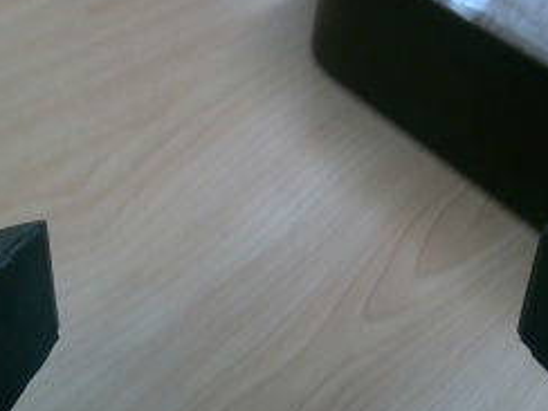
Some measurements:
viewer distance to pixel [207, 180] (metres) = 0.201
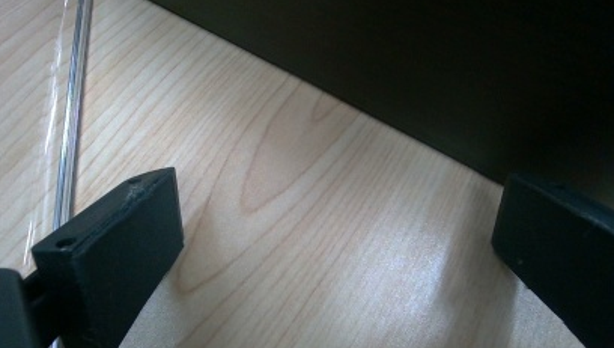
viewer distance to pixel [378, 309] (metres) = 0.088
